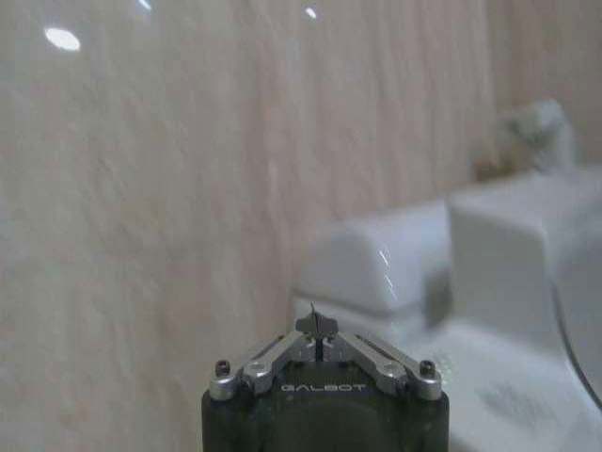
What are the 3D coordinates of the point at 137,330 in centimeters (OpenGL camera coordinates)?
(-21.2, -9.7, -38.5)

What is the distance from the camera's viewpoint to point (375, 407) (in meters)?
0.12

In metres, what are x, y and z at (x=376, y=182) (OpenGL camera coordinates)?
(0.121, 0.059, -0.508)

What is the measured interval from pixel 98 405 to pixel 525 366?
1.450 feet

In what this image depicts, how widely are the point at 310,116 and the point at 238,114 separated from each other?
0.11 meters

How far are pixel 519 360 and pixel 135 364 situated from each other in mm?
407

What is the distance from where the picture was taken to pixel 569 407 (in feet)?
0.59

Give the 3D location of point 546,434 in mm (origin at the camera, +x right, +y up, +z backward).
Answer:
(133, -84, -164)

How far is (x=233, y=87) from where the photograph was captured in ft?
1.20

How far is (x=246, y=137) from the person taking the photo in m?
0.38

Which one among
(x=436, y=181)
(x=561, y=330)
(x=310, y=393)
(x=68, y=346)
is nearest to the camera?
(x=310, y=393)

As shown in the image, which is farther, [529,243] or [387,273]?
[387,273]

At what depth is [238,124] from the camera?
1.215 ft

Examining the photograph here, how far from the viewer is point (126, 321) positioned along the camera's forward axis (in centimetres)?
38.1

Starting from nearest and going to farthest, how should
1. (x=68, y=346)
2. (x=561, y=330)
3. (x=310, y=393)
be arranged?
1. (x=310, y=393)
2. (x=561, y=330)
3. (x=68, y=346)

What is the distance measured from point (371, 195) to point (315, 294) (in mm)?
188

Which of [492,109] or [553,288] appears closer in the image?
[553,288]

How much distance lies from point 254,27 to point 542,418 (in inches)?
15.50

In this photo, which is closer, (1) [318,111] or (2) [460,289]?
(2) [460,289]

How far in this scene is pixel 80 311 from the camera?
368 millimetres

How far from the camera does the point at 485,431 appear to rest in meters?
0.17

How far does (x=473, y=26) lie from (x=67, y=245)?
795 millimetres

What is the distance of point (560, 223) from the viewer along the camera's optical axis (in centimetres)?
21.0
